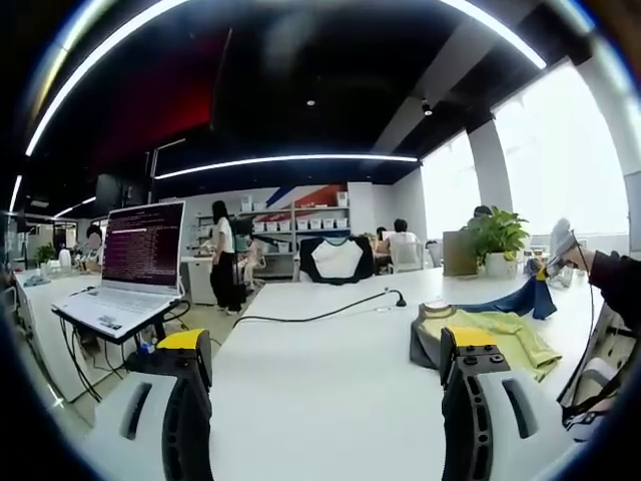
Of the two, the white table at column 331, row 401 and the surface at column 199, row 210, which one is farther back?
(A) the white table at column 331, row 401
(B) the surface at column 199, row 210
B

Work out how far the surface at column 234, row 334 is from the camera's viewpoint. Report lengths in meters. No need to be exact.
0.5 m

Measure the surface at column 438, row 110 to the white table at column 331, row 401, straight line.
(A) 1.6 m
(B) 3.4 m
B

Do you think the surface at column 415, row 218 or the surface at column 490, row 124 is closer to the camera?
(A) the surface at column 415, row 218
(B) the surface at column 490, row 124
B

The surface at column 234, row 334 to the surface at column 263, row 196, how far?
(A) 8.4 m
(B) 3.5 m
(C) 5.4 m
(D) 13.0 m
C

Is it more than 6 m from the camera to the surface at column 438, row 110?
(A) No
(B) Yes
A

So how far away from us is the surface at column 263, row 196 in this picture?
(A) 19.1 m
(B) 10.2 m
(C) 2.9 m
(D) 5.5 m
D

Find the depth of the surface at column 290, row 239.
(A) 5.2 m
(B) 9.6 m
A

